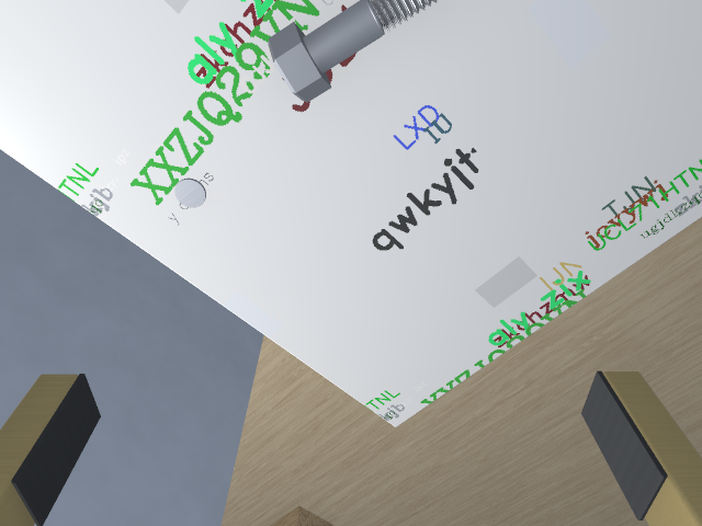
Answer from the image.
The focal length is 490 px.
The picture puts the point at (67, 79) at a depth of 266 millimeters.
Along the camera's viewing axis, the coin seen at (190, 193) is 298 millimeters out.
Out of the point at (535, 494) and the bolt seen at (333, 43), closest to the camera is the bolt seen at (333, 43).
Between the point at (285, 150) and the point at (486, 512), the one lying at greater depth is the point at (486, 512).
In the comparison between the point at (610, 77) and the point at (629, 284), the closer to the camera is the point at (610, 77).
From the look of it, the point at (337, 288) is 336 millimeters from the camera.
The distance from the bolt seen at (333, 43) to the coin seen at (190, 193) is 127 millimeters.
